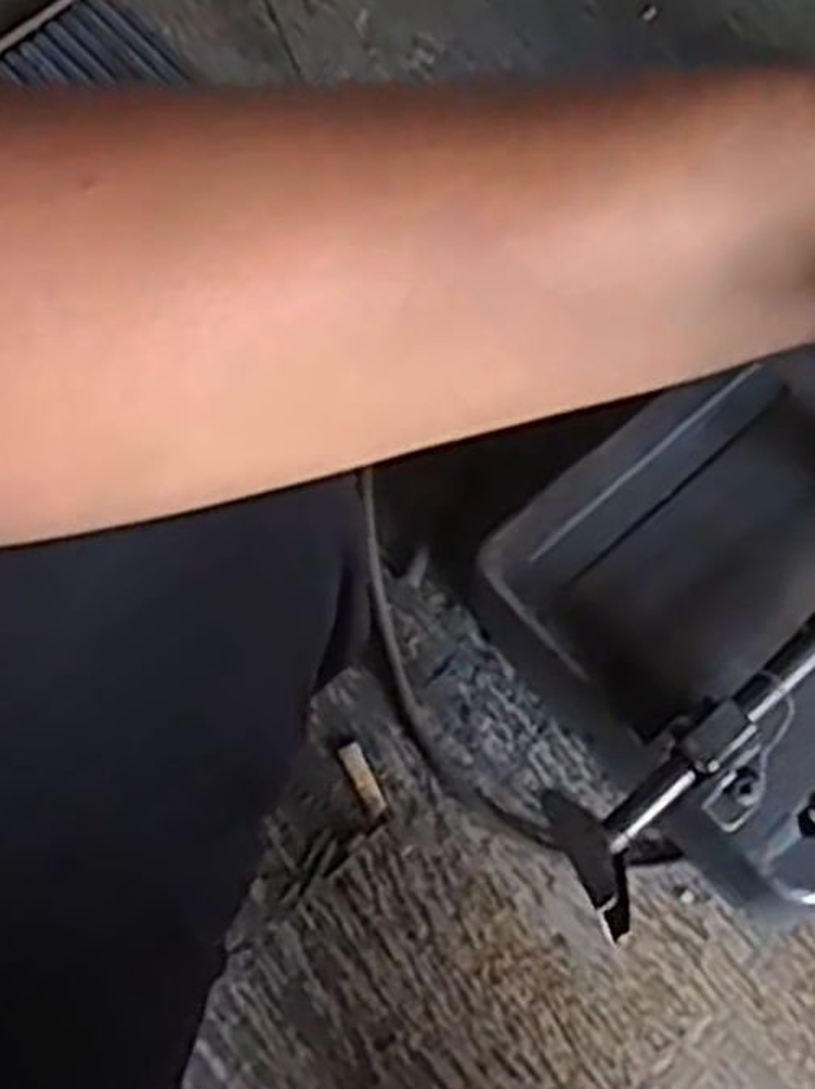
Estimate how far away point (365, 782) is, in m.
0.725
